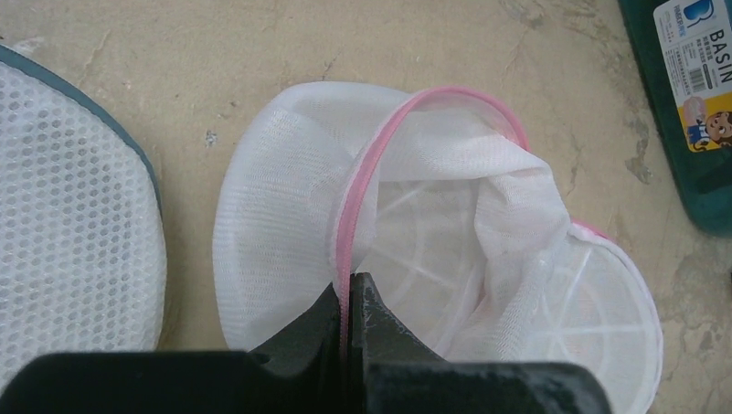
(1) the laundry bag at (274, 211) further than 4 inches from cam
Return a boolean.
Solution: True
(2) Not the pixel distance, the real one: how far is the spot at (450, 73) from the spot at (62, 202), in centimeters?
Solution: Just about 22.3 centimeters.
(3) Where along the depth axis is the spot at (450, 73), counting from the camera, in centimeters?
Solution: It's 26.3 centimeters away.
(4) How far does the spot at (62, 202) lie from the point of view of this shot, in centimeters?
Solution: The camera is 14.3 centimeters from the spot at (62, 202).
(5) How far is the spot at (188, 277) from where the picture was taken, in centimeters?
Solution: About 18.4 centimeters from the camera.
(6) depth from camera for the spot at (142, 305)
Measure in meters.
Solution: 0.145 meters from the camera.
